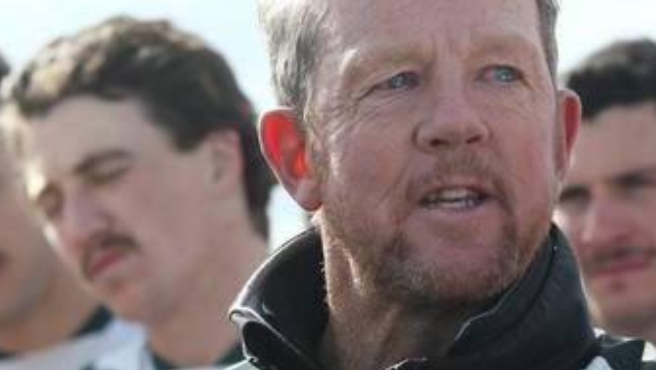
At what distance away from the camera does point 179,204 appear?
540 cm

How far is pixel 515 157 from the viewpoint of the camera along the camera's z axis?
3.03 meters

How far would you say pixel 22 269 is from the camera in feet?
21.1

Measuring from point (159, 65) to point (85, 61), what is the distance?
0.66 ft

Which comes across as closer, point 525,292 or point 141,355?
point 525,292

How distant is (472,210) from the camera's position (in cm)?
301

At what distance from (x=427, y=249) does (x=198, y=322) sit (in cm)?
235

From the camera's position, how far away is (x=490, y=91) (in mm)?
3062

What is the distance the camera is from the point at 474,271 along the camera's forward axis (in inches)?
118

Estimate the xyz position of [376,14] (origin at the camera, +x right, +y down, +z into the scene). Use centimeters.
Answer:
(7, -25, 312)

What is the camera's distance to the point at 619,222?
631 centimetres

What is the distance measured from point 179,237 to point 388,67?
234 cm

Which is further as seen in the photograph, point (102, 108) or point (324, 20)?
point (102, 108)

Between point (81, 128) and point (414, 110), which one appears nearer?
point (414, 110)

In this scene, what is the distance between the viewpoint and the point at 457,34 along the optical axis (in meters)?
3.07

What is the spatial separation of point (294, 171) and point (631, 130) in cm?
331

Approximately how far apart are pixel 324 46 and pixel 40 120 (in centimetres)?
244

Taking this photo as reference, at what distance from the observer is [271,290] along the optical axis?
3283 millimetres

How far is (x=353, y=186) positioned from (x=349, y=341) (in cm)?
29

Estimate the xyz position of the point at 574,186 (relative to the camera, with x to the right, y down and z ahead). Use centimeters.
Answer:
(76, 1, 644)

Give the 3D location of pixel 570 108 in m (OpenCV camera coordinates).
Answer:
(0.39, -0.12, 3.38)
